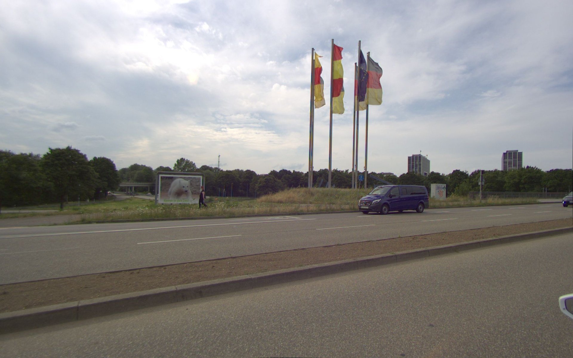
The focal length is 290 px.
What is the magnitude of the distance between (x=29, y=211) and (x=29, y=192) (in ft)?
29.7

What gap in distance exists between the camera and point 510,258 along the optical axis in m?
6.11

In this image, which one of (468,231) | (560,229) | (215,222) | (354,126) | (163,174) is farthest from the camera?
(163,174)

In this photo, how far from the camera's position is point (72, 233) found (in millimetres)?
9795

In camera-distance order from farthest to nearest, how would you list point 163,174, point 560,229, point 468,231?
1. point 163,174
2. point 560,229
3. point 468,231

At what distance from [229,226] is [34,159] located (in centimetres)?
6092

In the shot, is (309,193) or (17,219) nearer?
(17,219)

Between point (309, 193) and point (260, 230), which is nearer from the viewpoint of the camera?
point (260, 230)

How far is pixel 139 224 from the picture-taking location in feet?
42.4

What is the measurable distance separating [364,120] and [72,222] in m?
35.4

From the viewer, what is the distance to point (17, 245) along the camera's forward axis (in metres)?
7.61

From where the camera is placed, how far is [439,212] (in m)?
17.8

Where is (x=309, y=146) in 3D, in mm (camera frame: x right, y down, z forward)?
(2790, -4598, 40320)

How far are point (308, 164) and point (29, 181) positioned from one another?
1917 inches

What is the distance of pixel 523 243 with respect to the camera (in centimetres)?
765

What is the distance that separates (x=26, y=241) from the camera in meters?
8.28

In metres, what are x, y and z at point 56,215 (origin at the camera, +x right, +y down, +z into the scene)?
(-13.73, 1.97, 17.34)

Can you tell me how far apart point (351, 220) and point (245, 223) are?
15.4 ft

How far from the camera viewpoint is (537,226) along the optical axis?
960 cm

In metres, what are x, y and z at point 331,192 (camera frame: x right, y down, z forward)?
(5.03, 1.27, 34.57)

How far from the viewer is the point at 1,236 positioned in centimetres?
925

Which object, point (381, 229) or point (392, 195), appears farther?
point (392, 195)

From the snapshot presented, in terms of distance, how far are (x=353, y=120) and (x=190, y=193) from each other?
3199 cm
